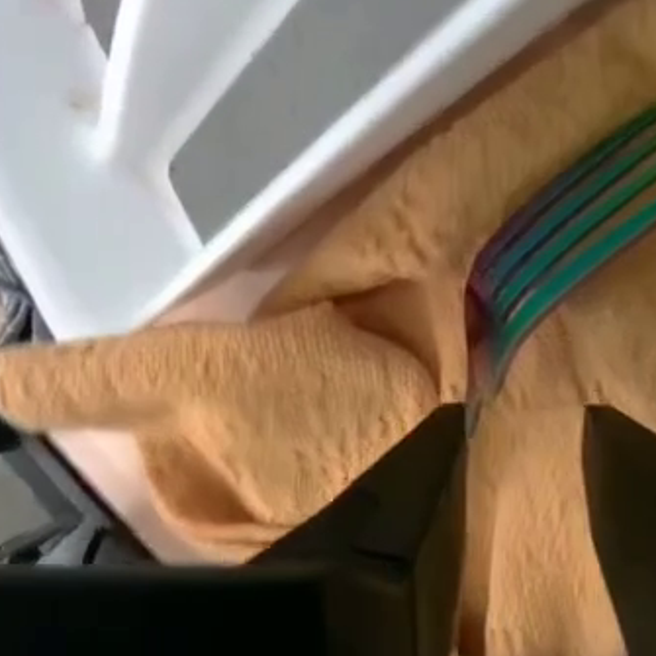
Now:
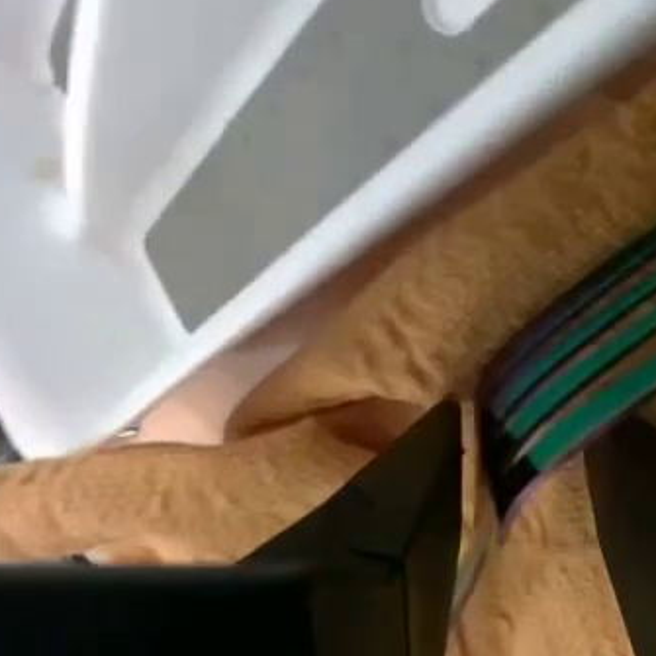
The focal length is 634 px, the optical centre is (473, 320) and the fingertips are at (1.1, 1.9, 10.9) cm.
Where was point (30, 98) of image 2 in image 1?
[64, 37]
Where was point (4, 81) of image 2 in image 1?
[42, 21]
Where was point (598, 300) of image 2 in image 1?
[574, 185]
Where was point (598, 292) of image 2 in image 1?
[574, 179]
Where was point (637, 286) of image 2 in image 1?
[603, 174]
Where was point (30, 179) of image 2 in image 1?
[64, 107]
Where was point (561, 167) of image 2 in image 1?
[542, 77]
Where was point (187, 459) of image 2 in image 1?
[225, 332]
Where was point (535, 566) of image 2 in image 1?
[518, 429]
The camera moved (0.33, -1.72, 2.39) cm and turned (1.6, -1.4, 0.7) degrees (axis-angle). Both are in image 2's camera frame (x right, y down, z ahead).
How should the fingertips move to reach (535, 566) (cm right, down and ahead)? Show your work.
Match in image 1: (518, 429)
Lens distortion: small
With the camera's turn undone = (518, 429) rotated by (-1.6, 1.4, -0.7) degrees = (535, 447)
Shift in y = 447 - 566 = -119 px
Pixels from centre = 447 - 320 = 127 px
Depth = (focal length · move down - pixels from centre · move ahead) / shift = (634 · (-1.72) - 127 · 2.39) / (-119) = (-1090.48 - 303.53) / (-119) = -1394.01 / (-119) = 11.7 cm
Right of the camera = (x - centre x) · depth / focal length = (535 - 473) · 11.7 / 634 = 1.1 cm
Down from the camera = (y - centre y) · depth / focal length = (566 - 320) · 11.7 / 634 = 4.5 cm
From the fingertips = (right, down, depth) - fingertips = (1.1, 4.5, 11.7) - (1.1, 1.9, 10.9) = (0.0, 2.6, 0.8) cm
Would the fingertips close on that exact spot? no
